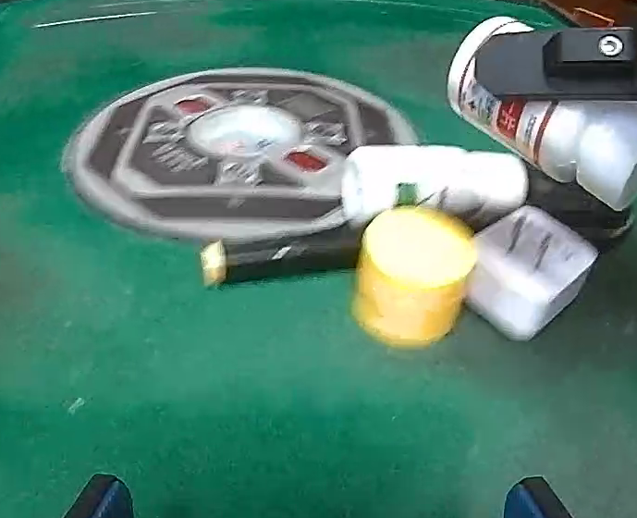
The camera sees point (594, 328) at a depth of 8.5in.
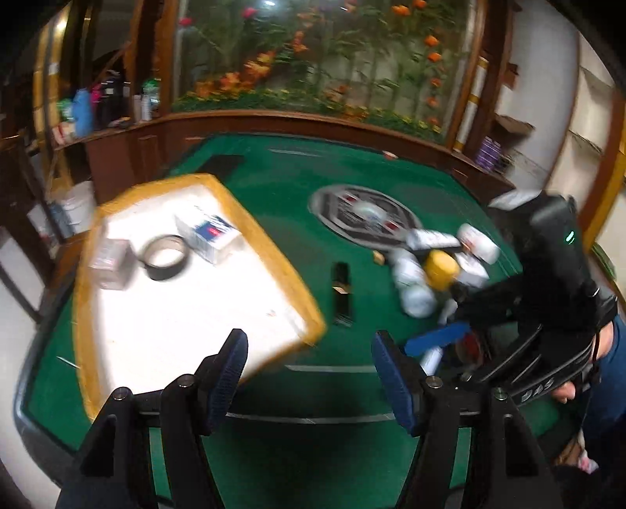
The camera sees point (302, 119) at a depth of 43.8in.
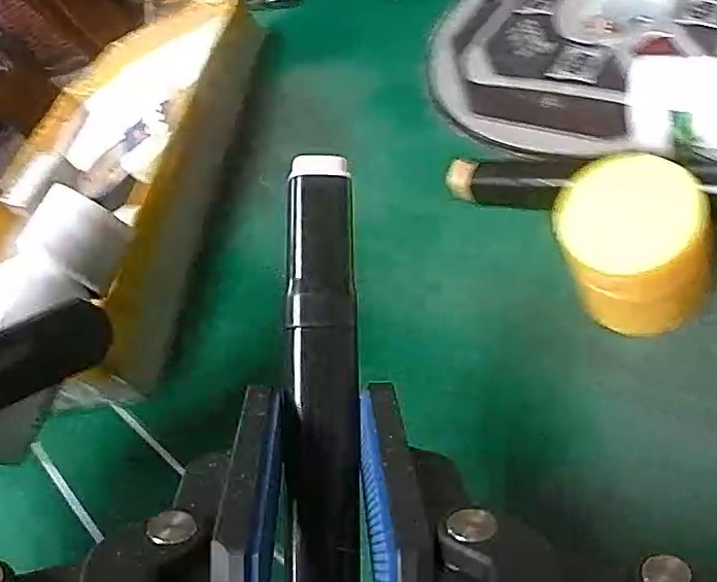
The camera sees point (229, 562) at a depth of 3.0in.
